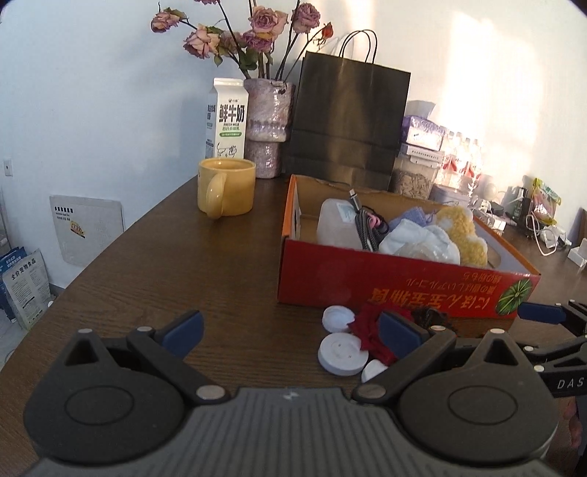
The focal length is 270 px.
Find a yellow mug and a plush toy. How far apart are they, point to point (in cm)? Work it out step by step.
Yellow mug: at (225, 179), depth ≈ 38.3 cm
Plush toy: at (455, 221), depth ≈ 30.4 cm
Difference across the image ≈ 31.2 cm
Depth difference = 38.3 - 30.4 = 7.9 cm
Distance = sqrt(difference across the image^2 + depth difference^2) = sqrt(31.2^2 + 7.9^2) = 32.2 cm
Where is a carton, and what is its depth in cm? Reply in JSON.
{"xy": [229, 97], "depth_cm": 51.2}
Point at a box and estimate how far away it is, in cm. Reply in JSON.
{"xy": [316, 275], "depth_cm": 24.1}
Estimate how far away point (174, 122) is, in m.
0.695
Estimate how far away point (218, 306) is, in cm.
24.8
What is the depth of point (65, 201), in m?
0.813
